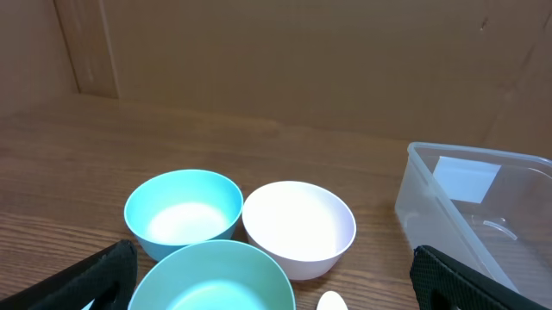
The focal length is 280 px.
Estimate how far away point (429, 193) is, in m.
0.289
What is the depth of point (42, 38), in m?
0.552
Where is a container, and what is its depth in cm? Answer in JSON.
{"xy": [474, 203], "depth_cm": 38.5}
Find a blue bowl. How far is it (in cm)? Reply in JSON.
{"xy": [219, 275], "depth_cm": 25.8}
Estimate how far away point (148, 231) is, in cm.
30.6
